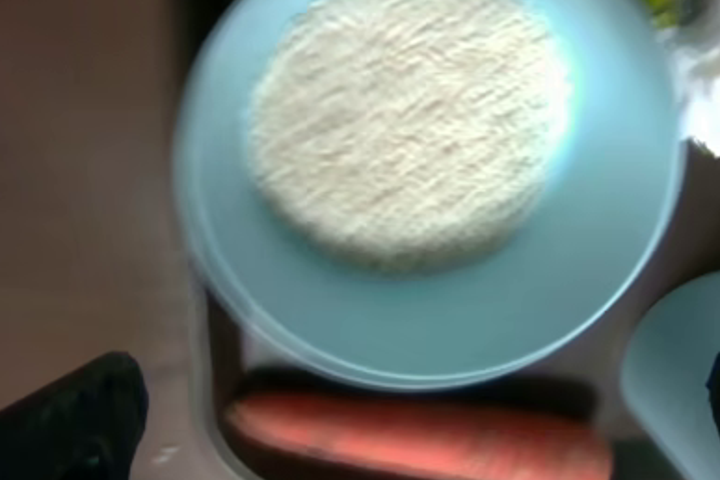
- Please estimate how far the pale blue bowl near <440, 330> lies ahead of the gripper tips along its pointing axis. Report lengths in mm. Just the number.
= 65
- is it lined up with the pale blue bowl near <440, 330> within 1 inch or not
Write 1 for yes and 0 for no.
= 0
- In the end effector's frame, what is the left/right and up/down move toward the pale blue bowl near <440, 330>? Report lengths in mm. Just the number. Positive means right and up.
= 3, -45
